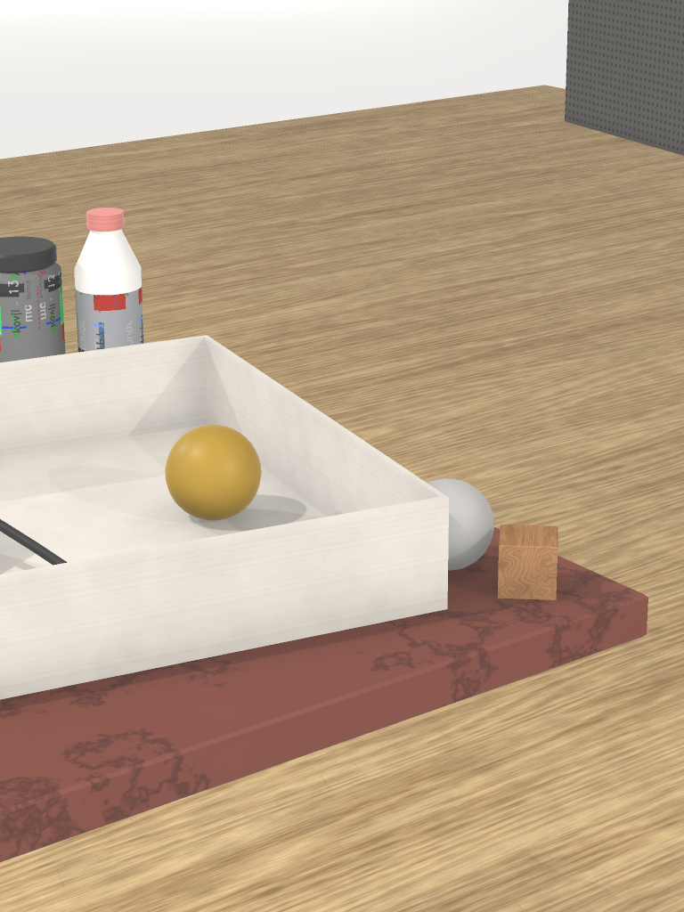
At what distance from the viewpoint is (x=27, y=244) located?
1.667 m

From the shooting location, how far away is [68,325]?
456.7 cm

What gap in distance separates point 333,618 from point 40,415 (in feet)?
1.315

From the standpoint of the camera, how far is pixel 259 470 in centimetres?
141.4

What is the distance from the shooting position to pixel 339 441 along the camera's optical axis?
4.563ft

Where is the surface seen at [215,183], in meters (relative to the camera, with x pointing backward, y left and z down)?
(-5.987, 0.372, -0.799)

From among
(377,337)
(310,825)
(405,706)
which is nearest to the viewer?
(405,706)

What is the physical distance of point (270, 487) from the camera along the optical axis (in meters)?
1.487

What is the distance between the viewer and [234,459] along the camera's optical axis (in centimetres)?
139.3

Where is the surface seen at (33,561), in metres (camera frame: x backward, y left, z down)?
(-1.357, 0.205, 0.070)

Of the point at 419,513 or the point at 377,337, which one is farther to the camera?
the point at 377,337

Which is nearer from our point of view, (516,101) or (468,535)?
(468,535)

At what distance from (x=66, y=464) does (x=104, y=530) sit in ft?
0.463

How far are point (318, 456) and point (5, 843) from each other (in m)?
0.450

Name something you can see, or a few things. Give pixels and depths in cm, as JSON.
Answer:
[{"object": "ball", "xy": [213, 472], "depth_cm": 138.8}, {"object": "block", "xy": [527, 562], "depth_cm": 129.2}]

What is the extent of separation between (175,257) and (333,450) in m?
3.797

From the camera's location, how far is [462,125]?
6.838 meters

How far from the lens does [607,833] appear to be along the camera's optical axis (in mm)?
2464
